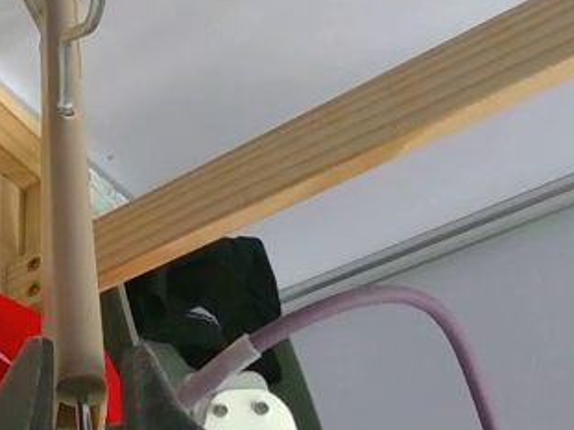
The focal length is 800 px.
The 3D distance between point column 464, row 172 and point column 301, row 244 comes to 20.3 cm.
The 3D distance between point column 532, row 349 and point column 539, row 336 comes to 1.7 cm.
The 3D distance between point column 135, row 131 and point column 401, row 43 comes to 25.8 cm.
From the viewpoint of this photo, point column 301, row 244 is 101.9 cm away.
